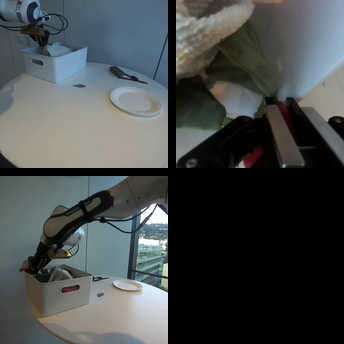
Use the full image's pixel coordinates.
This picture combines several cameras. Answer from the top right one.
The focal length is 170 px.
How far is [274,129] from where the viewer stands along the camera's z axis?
101 mm

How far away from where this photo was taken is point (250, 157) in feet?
0.387

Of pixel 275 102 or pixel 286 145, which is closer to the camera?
pixel 286 145

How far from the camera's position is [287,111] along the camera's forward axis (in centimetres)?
13.7

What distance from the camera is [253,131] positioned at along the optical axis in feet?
0.381

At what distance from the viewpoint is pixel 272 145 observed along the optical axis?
9.0cm

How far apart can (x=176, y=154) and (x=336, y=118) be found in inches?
10.60

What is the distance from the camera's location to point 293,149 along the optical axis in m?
0.084

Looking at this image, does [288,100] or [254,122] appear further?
[288,100]

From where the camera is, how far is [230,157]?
0.320 ft

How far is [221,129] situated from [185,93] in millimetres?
73

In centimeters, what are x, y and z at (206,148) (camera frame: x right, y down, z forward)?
(-2.8, 3.4, 8.7)

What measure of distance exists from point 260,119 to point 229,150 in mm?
41

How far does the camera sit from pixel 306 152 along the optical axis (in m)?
0.090

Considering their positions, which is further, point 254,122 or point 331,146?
point 254,122

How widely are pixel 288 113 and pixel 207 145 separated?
0.224ft

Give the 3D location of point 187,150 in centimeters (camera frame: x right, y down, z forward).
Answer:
(-12.8, 11.8, 29.3)

